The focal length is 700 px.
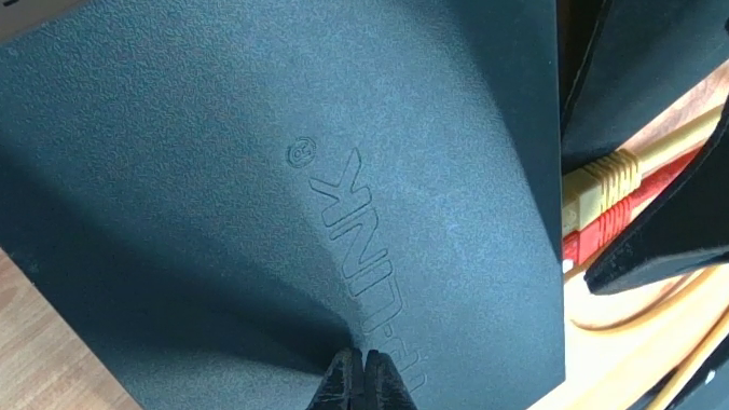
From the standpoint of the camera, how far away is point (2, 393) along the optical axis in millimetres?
138

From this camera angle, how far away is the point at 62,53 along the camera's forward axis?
0.290ft

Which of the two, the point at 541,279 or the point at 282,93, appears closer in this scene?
the point at 282,93

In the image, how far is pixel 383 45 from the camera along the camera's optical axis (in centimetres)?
11.3

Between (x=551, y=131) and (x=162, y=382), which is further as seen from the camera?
(x=551, y=131)

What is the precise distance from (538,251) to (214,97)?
0.303ft

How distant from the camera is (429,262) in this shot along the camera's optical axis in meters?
0.14

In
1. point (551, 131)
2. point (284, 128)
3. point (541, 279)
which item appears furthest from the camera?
point (541, 279)

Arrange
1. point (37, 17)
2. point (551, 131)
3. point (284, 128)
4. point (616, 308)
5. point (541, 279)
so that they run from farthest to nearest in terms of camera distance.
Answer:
point (616, 308) > point (541, 279) > point (551, 131) > point (284, 128) > point (37, 17)

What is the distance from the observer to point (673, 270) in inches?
5.90

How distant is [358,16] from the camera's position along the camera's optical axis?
108 millimetres

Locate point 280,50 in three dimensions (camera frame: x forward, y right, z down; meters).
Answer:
(0.104, -0.012, -0.022)

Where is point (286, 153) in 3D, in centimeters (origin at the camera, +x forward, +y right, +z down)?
(11.3, -1.2, -0.8)

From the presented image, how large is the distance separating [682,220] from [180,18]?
0.10 meters

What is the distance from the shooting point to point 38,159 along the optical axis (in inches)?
3.65

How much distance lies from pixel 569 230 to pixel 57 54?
0.14m

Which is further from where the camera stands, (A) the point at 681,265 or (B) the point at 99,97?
(A) the point at 681,265

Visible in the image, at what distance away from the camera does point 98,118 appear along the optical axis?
94 mm

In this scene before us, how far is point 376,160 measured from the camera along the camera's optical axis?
124 mm

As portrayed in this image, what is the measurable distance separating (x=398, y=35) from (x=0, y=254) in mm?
79

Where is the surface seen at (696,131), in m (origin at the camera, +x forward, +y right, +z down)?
(0.222, 0.104, -0.023)

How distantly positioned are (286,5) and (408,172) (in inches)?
1.59
